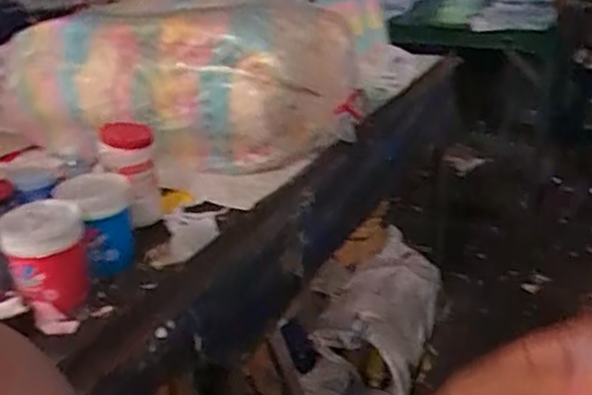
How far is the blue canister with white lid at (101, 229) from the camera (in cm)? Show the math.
Opposite edges: (94, 172), (95, 277)
Actual span ≈ 16.8 cm
Span in the image = √((95 − 94)² + (277 − 172)²) = 105 px
Focal length ≈ 680 px
Distance = focal length × actual span / span in the image = 680 × 16.8 / 105 = 108.8 cm
